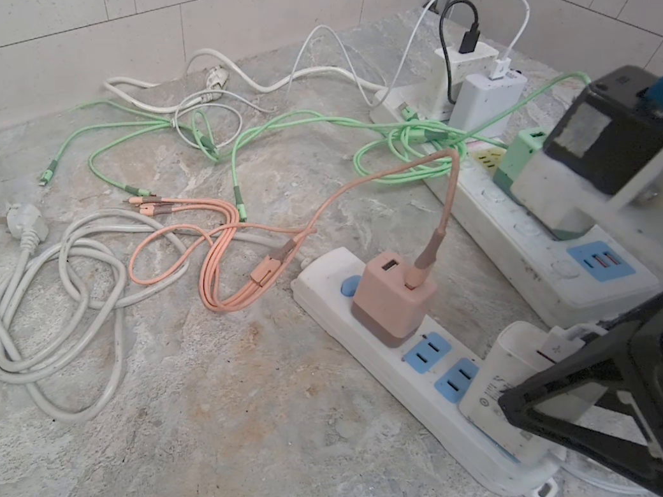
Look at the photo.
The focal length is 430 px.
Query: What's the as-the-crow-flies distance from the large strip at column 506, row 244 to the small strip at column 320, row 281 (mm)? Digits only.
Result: 157
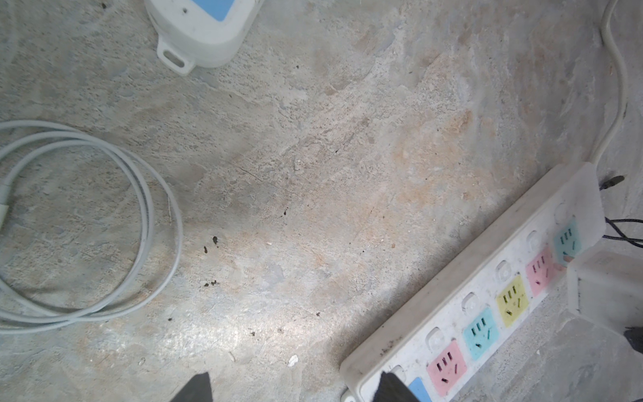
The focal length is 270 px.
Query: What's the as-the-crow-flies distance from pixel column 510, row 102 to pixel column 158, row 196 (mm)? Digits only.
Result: 305
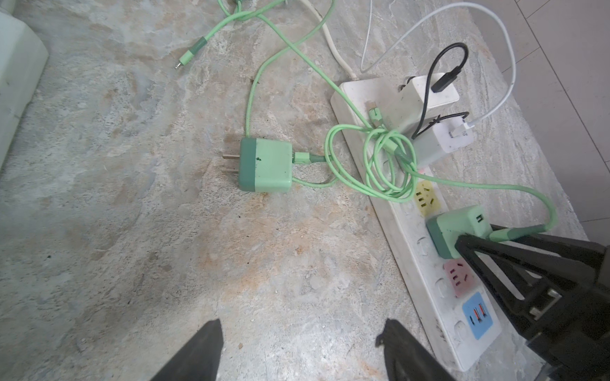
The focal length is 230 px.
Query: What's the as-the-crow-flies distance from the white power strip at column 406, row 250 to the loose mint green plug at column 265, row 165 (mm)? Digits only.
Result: 170
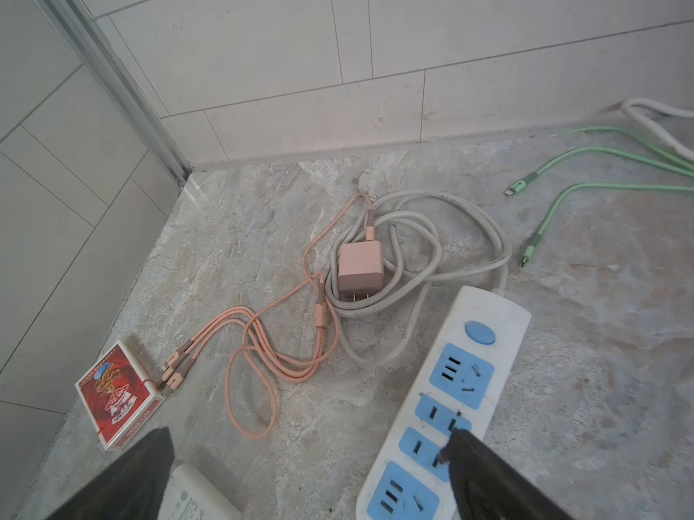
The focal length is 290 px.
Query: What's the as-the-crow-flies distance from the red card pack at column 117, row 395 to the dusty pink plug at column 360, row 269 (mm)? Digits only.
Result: 259
